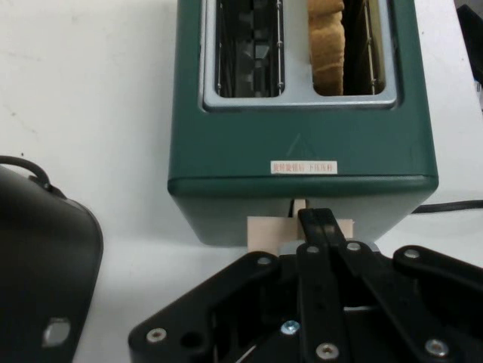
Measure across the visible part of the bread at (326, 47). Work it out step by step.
Real size ≈ 1.6 cm
Edges: (309, 48), (344, 47)
Size in pixels = √((344 − 309)² + (48 − 47)²) = 35 px
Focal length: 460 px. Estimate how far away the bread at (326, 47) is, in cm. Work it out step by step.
Distance = focal length × real size ÷ size in pixels = 460 × 1.6 ÷ 35 = 21.0 cm
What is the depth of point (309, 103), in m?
0.22
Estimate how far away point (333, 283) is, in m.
0.12
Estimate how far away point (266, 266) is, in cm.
13.9
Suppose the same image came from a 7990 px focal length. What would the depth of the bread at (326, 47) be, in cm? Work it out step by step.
Distance = focal length × real size ÷ size in pixels = 7990 × 1.6 ÷ 35 = 365.3 cm
